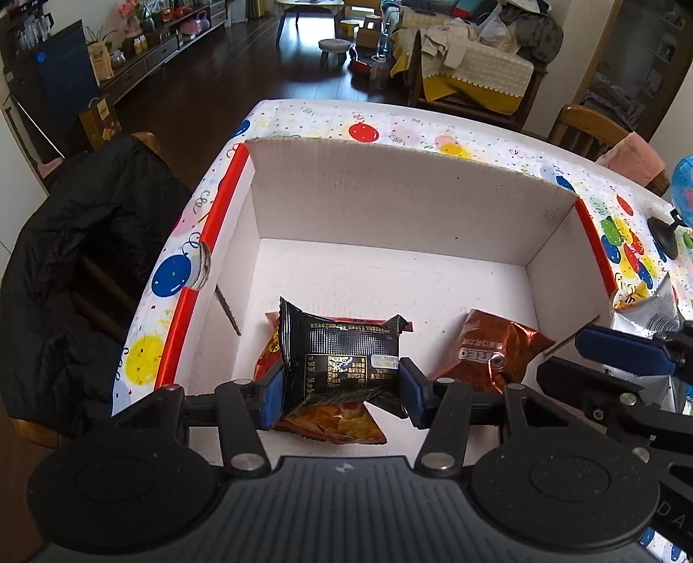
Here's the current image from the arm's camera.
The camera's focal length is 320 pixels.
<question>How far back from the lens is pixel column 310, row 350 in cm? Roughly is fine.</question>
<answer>From where the picture was taken, pixel column 310, row 350 is about 14 centimetres away.</answer>
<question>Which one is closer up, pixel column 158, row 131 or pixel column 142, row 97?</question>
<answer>Of pixel column 158, row 131 and pixel column 142, row 97, the shallower in depth is pixel column 158, row 131.</answer>
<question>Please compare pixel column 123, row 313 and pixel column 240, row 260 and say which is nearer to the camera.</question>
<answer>Out of pixel column 123, row 313 and pixel column 240, row 260, closest to the camera is pixel column 240, row 260.</answer>
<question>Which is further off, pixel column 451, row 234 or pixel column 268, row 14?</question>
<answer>Of pixel column 451, row 234 and pixel column 268, row 14, the camera is farther from pixel column 268, row 14.</answer>
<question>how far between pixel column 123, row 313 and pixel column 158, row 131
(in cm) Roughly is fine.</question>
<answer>The straight-line distance between pixel column 123, row 313 and pixel column 158, row 131 is 174 centimetres.</answer>
